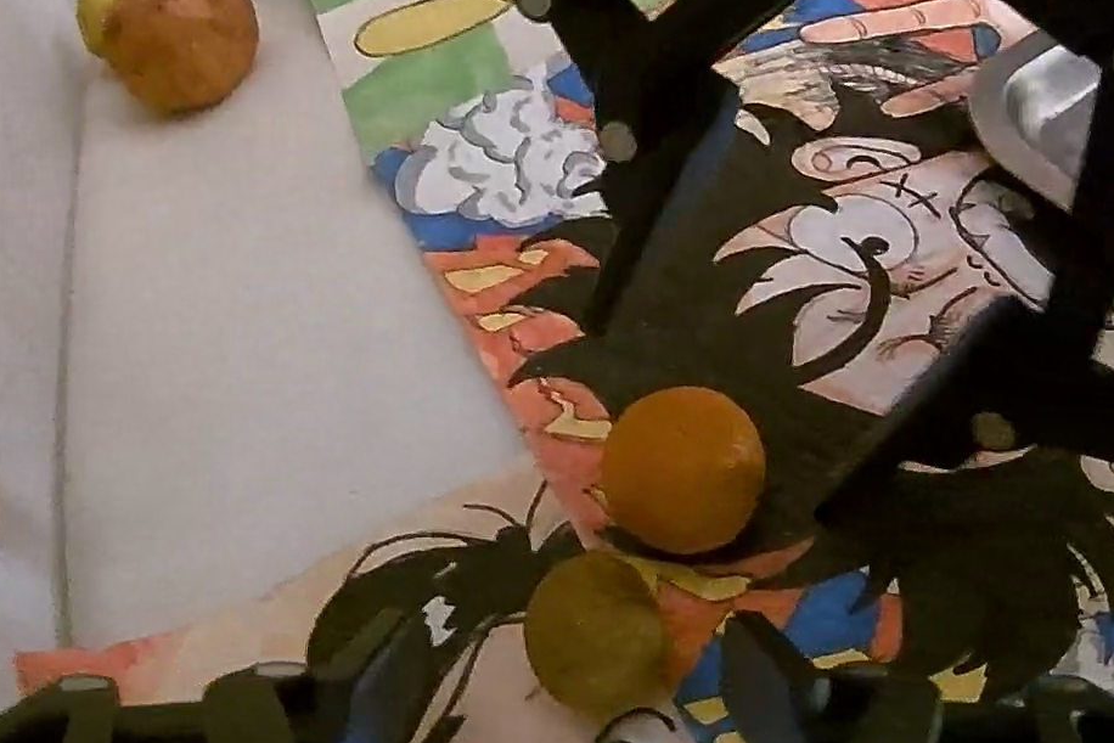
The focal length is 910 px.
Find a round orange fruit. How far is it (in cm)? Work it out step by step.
Pixel: (685, 452)
Edges: (666, 552), (699, 387)
Apparent span = sqrt((699 - 666)^2 + (552 - 387)^2) = 168 px
True span ≈ 3.3 cm
Depth = focal length * true span / apparent span = 910 * 3.3 / 168 = 17.9 cm
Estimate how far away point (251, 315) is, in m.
0.255
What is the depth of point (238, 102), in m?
0.330
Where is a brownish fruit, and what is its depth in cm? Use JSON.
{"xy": [179, 35], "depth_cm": 30.5}
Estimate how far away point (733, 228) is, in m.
0.232
